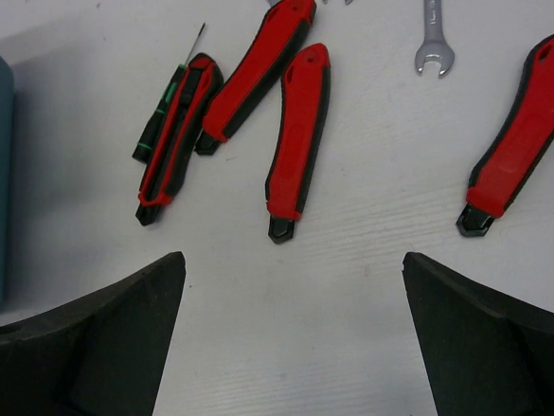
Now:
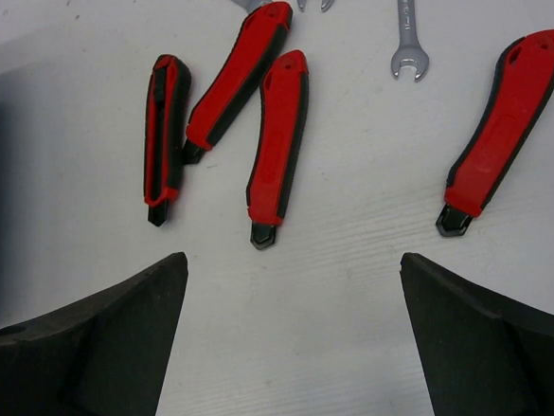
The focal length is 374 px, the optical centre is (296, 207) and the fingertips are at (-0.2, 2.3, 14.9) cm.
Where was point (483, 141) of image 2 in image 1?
[508, 141]
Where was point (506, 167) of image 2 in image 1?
[531, 168]
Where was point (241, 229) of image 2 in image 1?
[259, 223]
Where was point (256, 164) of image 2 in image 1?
[275, 158]
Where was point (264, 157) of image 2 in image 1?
[284, 152]
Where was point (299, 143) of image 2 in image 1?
[319, 138]
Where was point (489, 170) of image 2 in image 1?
[513, 170]
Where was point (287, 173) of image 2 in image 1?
[307, 167]
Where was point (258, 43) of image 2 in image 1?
[279, 36]
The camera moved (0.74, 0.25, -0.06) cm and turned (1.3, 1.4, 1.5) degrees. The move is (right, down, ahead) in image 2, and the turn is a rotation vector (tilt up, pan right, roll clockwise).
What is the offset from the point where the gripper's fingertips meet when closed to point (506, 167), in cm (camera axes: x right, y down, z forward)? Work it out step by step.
Match in image 1: (531, 168)
Lens distortion: small, but the parallax is too slight for a reliable depth
Depth ≈ 24.2 cm
Right of the camera = (x - centre x) * depth / focal length = (506 - 296) * 24.2 / 374 = 13.6 cm
Down from the camera = (y - centre y) * depth / focal length = (167 - 207) * 24.2 / 374 = -2.6 cm
Offset = (right, down, depth) - fingertips = (13.6, -2.6, 24.2) - (-0.2, 2.3, 14.9) = (13.8, -4.9, 9.3) cm
Between the fingers? no
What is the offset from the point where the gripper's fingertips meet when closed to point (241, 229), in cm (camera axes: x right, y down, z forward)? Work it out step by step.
Match in image 1: (259, 223)
Lens distortion: small
Without the rotation = (259, 223) rotated by (-1.3, -1.4, -1.5) degrees = (250, 233)
Disparity in x = 250 - 241 = 9 px, too small to triangulate
Depth ≈ 29.4 cm
Right of the camera = (x - centre x) * depth / focal length = (241 - 296) * 29.4 / 374 = -4.3 cm
Down from the camera = (y - centre y) * depth / focal length = (229 - 207) * 29.4 / 374 = 1.7 cm
Offset = (right, down, depth) - fingertips = (-4.3, 1.7, 29.4) - (-0.2, 2.3, 14.9) = (-4.1, -0.6, 14.5) cm
Between the fingers? no
